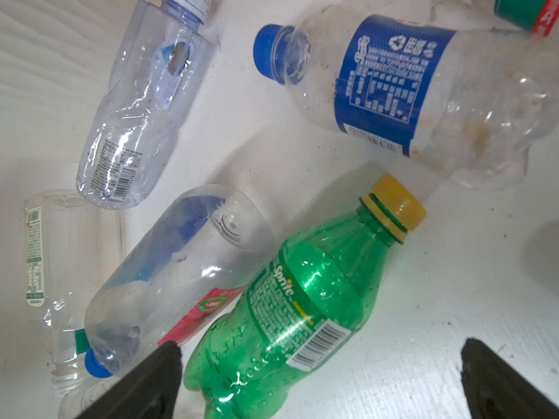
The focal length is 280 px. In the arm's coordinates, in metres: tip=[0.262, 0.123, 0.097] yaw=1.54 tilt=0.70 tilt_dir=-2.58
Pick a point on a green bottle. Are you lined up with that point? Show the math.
Green bottle: pixel (302, 299)
Where the gripper would land if it went straight down: (364, 316)
Error right in the picture ≈ -0.025 m
Error up in the picture ≈ 0.009 m
Picture right, in the arm's axes = (cos(yaw), sin(yaw)) = (cos(1.54), sin(1.54)) = (0.031, 1.000)
Picture up, in the arm's axes = (-sin(yaw), cos(yaw)) = (-1.000, 0.031)
Move = error right × picture right + error up × picture up = -0.025 × (0.031, 1.000) + 0.009 × (-1.000, 0.031) = (-0.010, -0.025) m
New position = tip + move = (0.262, 0.123) + (-0.010, -0.025) = (0.252, 0.098) m
Distance to move = √((-0.010)² + (-0.025)²) = 0.027 m
Lined up (within 0.02 m)? 0.027 ≥ 0.02, so no
